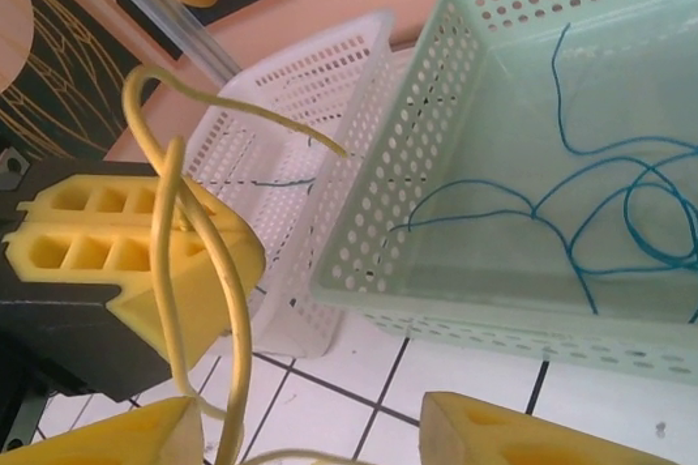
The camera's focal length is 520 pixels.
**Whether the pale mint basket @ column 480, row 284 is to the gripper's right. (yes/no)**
Yes.

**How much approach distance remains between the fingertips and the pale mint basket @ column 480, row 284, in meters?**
~0.240 m.

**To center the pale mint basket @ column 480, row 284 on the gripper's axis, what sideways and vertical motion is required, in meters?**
0.125 m right and 0.123 m down.

